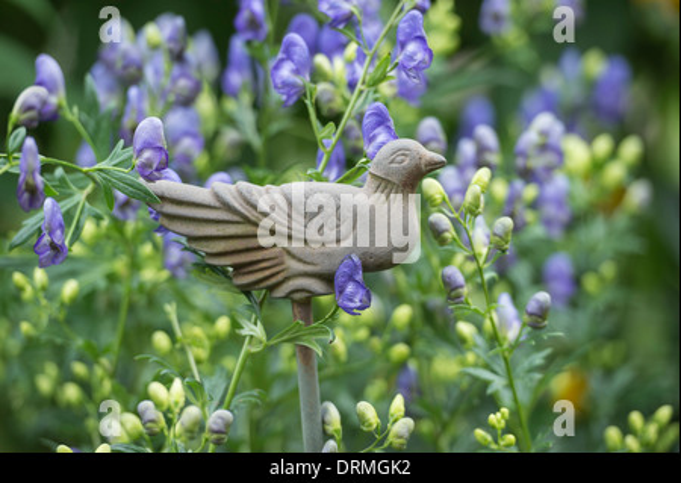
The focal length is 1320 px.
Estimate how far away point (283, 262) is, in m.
0.637
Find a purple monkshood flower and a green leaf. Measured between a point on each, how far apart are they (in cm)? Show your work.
Purple monkshood flower: pixel (31, 177), depth ≈ 62.0 cm
Green leaf: pixel (127, 185), depth ≈ 63.6 cm
Gap in the image plane ≈ 4.3 cm
Depth gap = 63.6 − 62.0 = 1.6 cm
Distance = √(gap in the image plane² + depth gap²) = √(4.3² + 1.6²) = 4.6 cm
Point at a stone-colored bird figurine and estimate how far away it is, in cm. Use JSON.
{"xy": [300, 221], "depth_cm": 63.4}
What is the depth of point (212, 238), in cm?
63.5
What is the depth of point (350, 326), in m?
0.840
